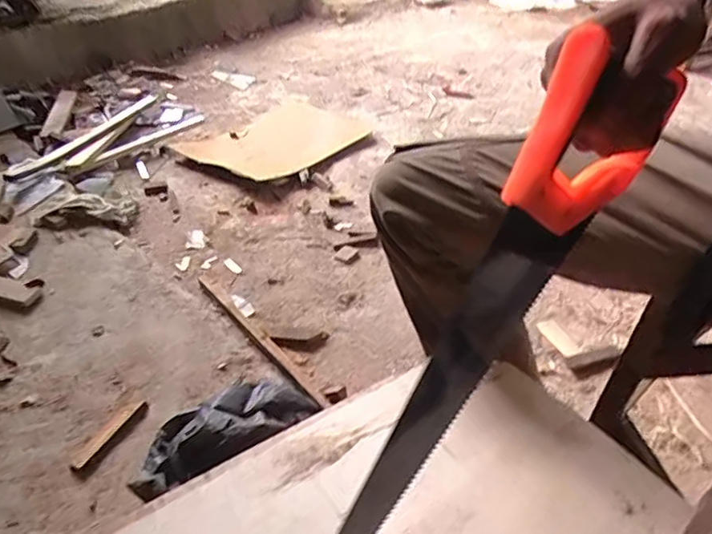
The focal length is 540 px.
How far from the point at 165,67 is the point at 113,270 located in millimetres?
1406

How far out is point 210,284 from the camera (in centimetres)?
115.3

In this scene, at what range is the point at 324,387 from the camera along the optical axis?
37.48 inches

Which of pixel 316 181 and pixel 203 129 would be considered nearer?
pixel 316 181

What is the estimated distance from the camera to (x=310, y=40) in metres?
2.604

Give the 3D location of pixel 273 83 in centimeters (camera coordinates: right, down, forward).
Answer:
(-33.5, -73.6, 213.8)

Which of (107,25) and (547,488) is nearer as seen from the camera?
(547,488)

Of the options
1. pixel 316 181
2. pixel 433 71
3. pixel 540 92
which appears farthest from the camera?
pixel 433 71

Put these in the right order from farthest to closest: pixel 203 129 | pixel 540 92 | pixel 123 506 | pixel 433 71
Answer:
1. pixel 433 71
2. pixel 540 92
3. pixel 203 129
4. pixel 123 506

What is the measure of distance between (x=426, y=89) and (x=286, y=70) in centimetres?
59.6

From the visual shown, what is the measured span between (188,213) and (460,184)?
96.5 centimetres

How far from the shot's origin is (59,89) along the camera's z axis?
1.821 metres

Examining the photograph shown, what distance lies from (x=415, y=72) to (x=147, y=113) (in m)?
1.148

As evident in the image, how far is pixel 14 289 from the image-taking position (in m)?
1.061

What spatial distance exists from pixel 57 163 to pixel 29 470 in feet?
3.212

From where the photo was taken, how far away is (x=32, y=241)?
1188 mm

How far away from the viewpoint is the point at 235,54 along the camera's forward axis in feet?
7.722

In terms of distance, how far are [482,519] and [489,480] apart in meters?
0.042

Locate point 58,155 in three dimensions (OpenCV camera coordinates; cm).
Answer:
(-85.5, -31.9, 149.9)

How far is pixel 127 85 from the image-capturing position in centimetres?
202.2

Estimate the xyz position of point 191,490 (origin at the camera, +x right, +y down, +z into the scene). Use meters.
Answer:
(-0.163, 0.220, 0.520)

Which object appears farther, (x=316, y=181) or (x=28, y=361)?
(x=316, y=181)

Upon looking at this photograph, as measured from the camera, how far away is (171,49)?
2.275 m
